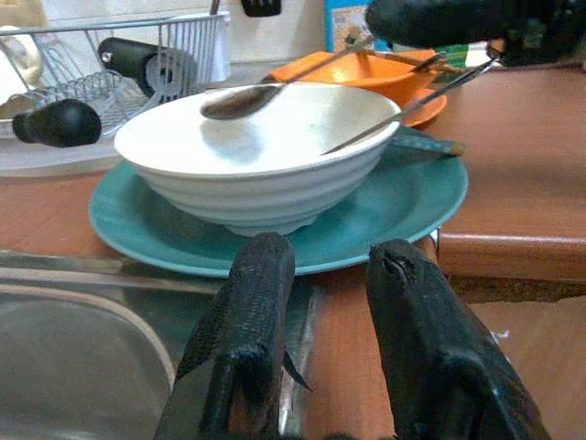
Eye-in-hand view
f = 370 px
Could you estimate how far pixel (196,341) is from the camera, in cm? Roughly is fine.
6 centimeters
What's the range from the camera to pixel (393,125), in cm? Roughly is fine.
18 centimeters
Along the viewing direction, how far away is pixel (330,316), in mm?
172 millimeters
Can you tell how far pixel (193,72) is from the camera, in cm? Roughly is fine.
54 centimeters
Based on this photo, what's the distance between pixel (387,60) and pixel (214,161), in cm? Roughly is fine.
29 centimeters
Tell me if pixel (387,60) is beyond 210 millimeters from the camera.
Yes
